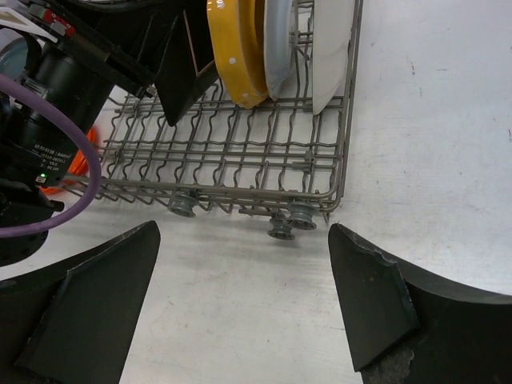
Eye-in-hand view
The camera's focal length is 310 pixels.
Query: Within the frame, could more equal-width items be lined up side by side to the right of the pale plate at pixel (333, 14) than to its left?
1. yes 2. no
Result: 2
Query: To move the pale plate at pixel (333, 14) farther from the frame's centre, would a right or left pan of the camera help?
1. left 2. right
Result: 1
